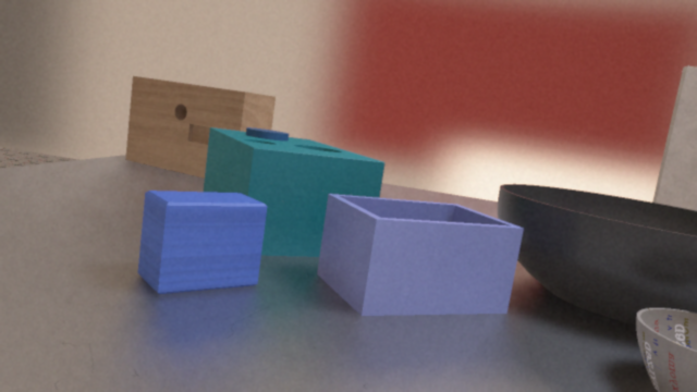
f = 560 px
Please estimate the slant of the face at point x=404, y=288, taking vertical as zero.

about 0 deg

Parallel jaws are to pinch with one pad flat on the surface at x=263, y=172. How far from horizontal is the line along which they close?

about 0 deg

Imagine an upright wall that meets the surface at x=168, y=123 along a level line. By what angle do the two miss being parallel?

about 0 deg

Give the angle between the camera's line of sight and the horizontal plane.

about 8 deg

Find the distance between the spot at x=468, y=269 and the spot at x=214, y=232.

about 0.148 meters

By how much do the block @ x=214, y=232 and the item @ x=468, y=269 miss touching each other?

about 0.047 meters

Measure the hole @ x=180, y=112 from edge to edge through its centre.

about 0.021 meters

